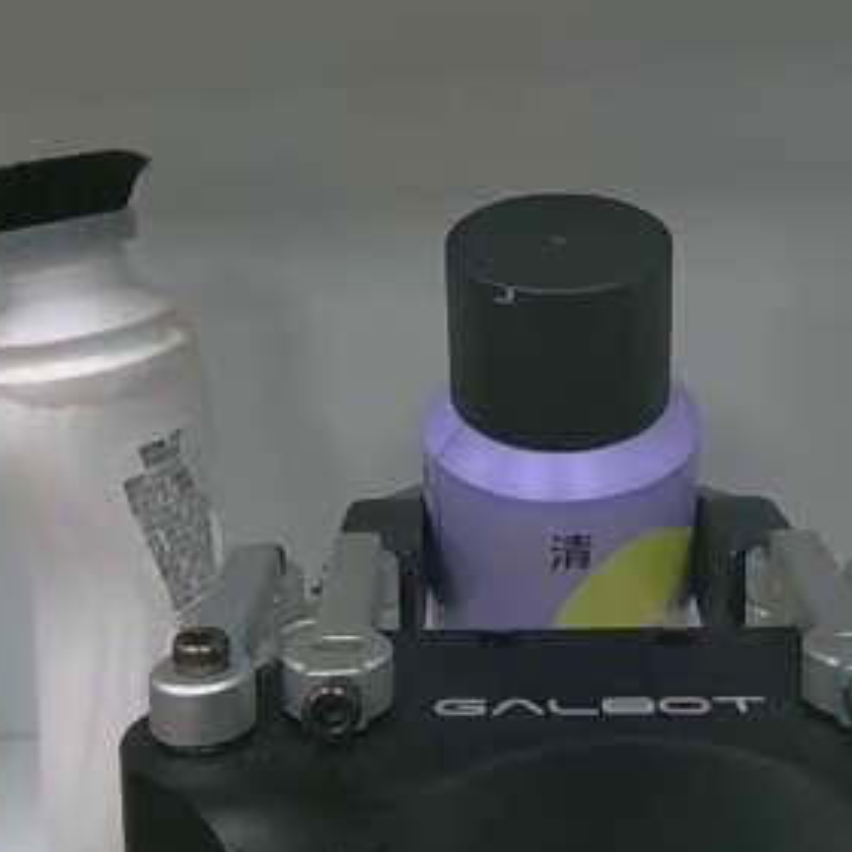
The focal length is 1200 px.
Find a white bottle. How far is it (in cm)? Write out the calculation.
Position in the image: (89, 409)
Endpoints: (29, 561), (219, 530)
Span in pixels = sqrt((219 - 29)^2 + (561 - 530)^2) = 193 px
Real span ≈ 3.2 cm
Distance = focal length * real span / span in pixels = 1200 * 3.2 / 193 = 19.9 cm
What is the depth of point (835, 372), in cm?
25.5
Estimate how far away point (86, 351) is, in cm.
20.4
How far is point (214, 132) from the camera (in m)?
0.26
